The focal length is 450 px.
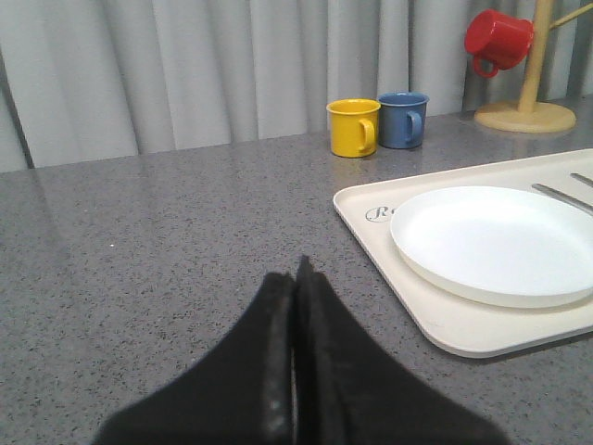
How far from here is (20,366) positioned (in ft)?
1.077

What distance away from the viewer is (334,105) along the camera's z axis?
681 mm

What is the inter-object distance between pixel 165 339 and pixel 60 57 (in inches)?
19.28

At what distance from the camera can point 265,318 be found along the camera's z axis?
92 mm

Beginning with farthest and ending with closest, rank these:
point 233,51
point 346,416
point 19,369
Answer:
point 233,51
point 19,369
point 346,416

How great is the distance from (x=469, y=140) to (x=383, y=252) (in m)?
0.356

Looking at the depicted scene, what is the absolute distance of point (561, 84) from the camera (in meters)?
0.846

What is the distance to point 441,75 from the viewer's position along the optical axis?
78.9 centimetres

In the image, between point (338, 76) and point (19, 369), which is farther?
point (338, 76)

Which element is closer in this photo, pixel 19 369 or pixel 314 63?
pixel 19 369

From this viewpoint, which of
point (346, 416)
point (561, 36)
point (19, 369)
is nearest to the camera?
point (346, 416)

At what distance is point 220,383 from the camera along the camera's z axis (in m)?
0.067

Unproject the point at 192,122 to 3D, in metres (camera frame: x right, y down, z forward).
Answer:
(-0.167, -0.126, 0.724)

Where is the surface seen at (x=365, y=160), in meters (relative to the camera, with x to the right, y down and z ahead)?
(0.098, -0.059, 0.653)

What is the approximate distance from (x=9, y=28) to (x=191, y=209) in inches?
14.38

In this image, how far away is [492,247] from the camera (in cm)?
42.3

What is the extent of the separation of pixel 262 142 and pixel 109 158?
242 mm

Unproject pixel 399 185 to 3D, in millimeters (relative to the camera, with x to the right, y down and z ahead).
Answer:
(124, -20, 552)

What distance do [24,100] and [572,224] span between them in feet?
2.324

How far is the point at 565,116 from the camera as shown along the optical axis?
0.733m

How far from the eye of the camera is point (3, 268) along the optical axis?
45.0 centimetres

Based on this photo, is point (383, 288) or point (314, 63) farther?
point (314, 63)

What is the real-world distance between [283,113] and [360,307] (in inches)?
18.21
